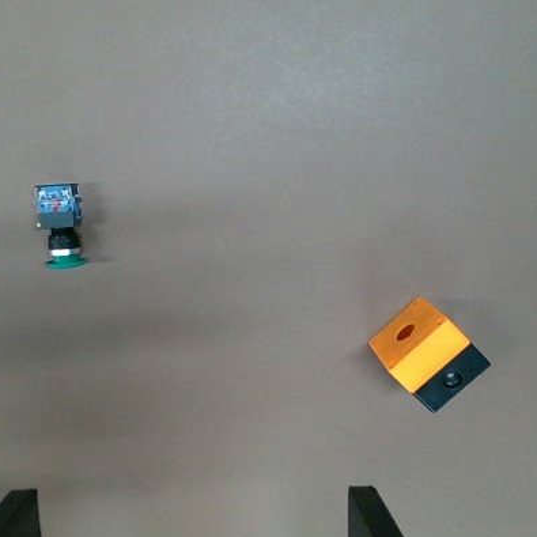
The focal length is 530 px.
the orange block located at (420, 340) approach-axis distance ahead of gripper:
313mm
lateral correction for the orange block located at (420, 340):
right by 188mm
